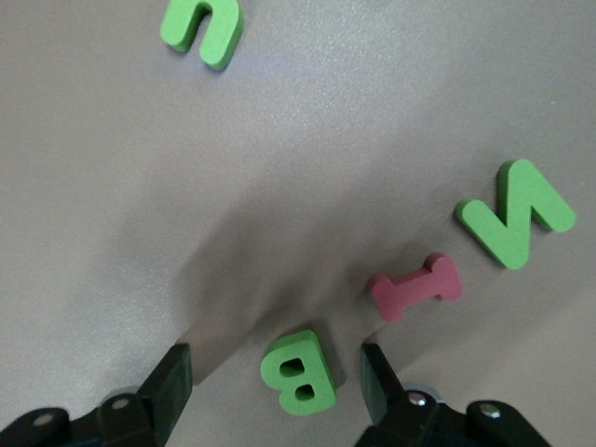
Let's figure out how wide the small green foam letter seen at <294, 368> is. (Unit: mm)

In reality, the small green foam letter seen at <294, 368> is 24 mm wide.

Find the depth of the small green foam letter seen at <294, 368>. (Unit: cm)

The small green foam letter seen at <294, 368> has a depth from the camera of 14.5 cm.

